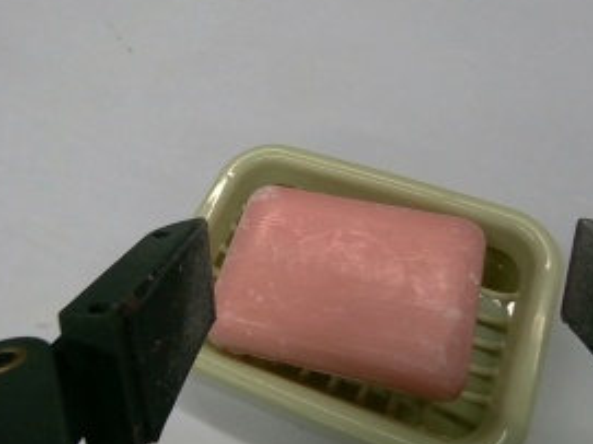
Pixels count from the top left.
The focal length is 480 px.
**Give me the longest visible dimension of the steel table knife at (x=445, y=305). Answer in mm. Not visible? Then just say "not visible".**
not visible

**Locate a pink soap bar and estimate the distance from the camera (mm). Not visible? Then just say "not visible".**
(x=353, y=289), 135 mm

